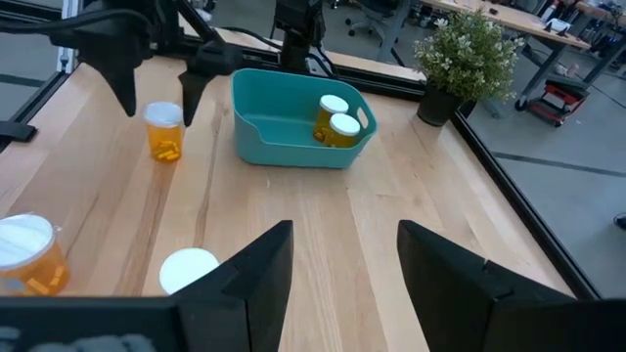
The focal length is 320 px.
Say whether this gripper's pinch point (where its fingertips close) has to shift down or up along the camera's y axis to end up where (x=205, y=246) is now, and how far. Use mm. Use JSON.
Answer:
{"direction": "down", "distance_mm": 56}

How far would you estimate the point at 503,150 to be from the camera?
2.434 meters

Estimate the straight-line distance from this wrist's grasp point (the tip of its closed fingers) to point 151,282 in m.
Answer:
0.264

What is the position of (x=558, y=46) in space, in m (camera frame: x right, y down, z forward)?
(2.057, -1.107, 2.659)

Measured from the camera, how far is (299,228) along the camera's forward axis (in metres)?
0.387

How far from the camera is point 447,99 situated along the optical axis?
609 millimetres

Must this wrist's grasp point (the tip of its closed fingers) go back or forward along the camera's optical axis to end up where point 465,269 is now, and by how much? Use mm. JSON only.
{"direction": "back", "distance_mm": 40}

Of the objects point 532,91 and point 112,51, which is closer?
point 112,51

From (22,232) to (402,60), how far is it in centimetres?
316.9

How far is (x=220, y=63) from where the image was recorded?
31.7 centimetres

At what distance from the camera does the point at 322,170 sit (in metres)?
0.474

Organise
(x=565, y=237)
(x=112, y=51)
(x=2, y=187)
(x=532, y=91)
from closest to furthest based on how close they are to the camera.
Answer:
(x=112, y=51) → (x=2, y=187) → (x=565, y=237) → (x=532, y=91)

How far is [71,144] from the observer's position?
389 millimetres

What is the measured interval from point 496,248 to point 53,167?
57.8 cm

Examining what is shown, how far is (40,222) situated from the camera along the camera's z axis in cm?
24.5

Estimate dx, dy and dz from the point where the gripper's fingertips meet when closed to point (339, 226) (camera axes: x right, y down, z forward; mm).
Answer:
(21, 44, 297)

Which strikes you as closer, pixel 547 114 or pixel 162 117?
pixel 162 117

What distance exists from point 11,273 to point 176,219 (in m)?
0.143

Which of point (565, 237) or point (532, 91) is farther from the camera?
point (532, 91)

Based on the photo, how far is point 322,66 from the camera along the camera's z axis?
0.644 m

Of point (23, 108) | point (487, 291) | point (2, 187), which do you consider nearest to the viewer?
point (487, 291)

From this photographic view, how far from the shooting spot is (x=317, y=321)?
31.3 cm

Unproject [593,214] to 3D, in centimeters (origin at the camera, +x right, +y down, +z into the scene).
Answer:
(185.8, 25.0, 209.8)

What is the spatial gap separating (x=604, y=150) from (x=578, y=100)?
523 mm

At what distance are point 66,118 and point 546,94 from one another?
3.865m

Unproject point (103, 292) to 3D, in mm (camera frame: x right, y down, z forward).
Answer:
(-189, 103, 281)

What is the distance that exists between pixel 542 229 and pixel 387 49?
272.6 cm
